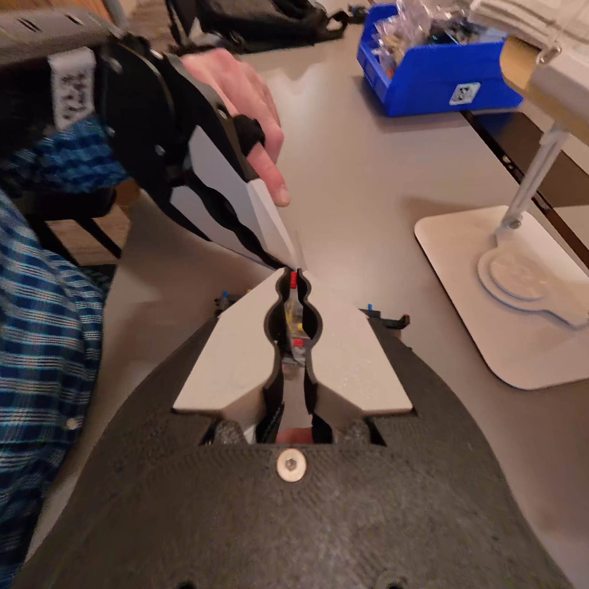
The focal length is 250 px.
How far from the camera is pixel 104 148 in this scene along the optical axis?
267 mm

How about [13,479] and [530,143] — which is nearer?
[13,479]

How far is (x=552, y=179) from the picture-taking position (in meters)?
0.380

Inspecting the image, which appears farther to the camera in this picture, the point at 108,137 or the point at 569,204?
the point at 569,204

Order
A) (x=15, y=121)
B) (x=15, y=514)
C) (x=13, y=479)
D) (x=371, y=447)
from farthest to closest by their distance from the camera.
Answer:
(x=15, y=514), (x=13, y=479), (x=15, y=121), (x=371, y=447)

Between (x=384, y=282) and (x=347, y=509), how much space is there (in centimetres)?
27.7

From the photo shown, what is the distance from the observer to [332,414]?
7.1cm

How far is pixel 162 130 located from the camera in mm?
146

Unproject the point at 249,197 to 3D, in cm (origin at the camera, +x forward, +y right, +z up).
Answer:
(15.0, -2.7, 5.9)

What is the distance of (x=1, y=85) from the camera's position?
9.9cm

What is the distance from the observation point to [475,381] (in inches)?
9.48

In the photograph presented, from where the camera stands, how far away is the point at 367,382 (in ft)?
0.232

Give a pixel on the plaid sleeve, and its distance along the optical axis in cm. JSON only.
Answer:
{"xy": [47, 287], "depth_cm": 21.4}

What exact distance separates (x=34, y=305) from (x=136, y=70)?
19.3 cm

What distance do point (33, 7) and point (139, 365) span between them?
668 millimetres

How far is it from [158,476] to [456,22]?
62.8cm

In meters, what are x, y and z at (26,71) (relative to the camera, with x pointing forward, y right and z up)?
(0.105, -0.114, 0.095)

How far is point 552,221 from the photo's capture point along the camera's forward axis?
0.340 metres
